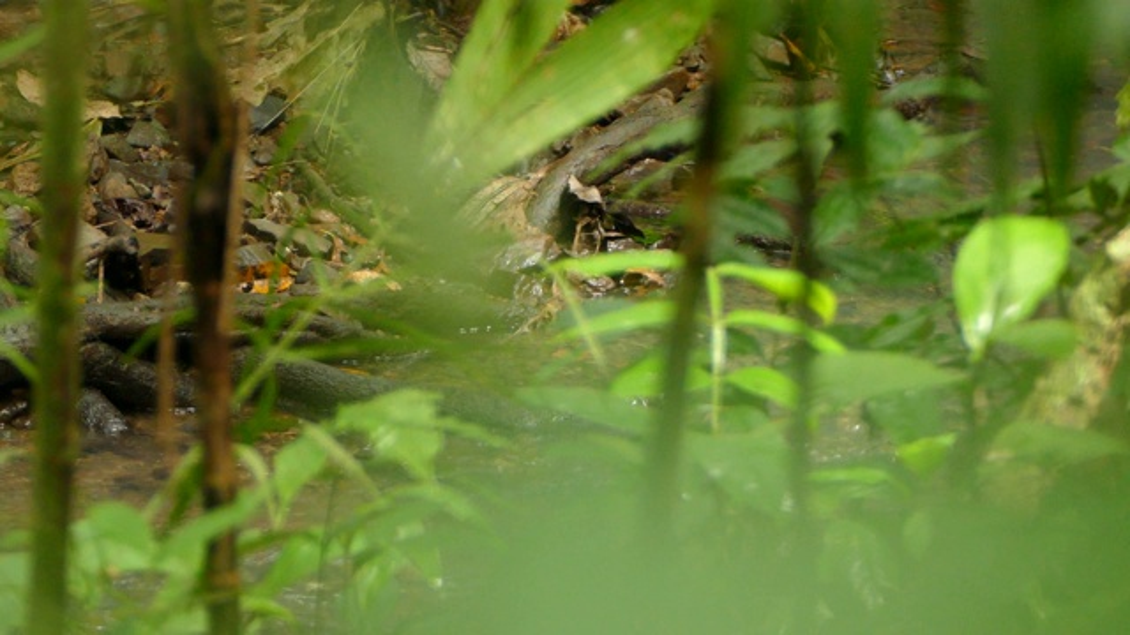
direct distance the broad green leaf at (874, 374)–the sunlit leaf at (1005, 274) (meters) = 0.2
measured depth of the sunlit leaf at (1005, 274) (meters) = 1.9
